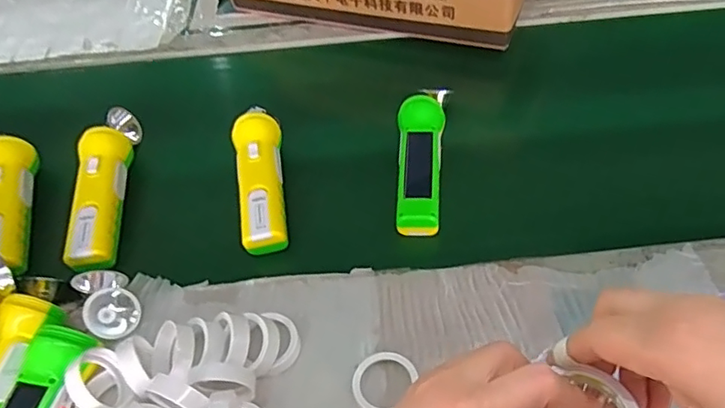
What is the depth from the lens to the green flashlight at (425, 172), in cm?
59.0
